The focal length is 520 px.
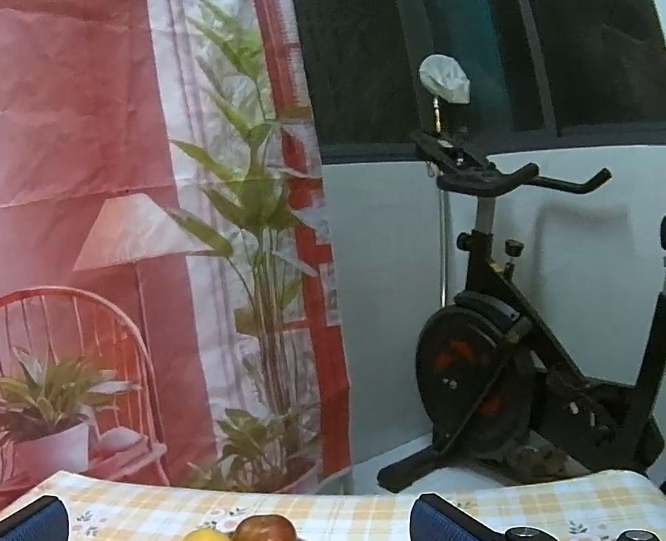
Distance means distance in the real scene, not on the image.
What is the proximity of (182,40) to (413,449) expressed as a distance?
57.85 inches

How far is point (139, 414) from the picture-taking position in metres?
0.90

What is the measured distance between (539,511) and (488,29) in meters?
1.76

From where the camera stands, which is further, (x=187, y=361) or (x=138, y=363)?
(x=187, y=361)

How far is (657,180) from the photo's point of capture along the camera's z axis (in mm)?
1222

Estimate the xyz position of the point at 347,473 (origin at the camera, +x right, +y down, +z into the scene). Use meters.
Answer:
(0.046, 0.527, 1.306)

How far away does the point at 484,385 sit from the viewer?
4.773ft

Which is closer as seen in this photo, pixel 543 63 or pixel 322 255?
pixel 322 255

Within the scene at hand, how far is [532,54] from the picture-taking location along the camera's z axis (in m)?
1.61

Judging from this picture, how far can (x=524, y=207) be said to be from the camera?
5.327 feet

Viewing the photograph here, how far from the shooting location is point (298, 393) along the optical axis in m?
1.17

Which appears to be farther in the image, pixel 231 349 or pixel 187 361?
pixel 231 349

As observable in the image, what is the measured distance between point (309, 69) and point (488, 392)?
122.6cm

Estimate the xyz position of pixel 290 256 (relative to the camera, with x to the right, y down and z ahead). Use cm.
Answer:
(-9.4, -3.1, 115.9)

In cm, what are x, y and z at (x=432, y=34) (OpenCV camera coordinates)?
(43.7, -98.1, 198.9)

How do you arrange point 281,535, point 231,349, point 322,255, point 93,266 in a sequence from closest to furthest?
1. point 281,535
2. point 93,266
3. point 231,349
4. point 322,255

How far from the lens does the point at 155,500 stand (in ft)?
2.12

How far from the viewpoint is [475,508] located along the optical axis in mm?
576

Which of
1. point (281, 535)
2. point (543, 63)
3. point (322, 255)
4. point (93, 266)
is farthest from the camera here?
point (543, 63)

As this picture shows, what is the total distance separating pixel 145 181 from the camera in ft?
3.00

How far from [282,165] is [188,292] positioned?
36.3cm

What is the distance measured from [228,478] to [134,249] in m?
0.52

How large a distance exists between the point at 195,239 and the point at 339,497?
0.57 m
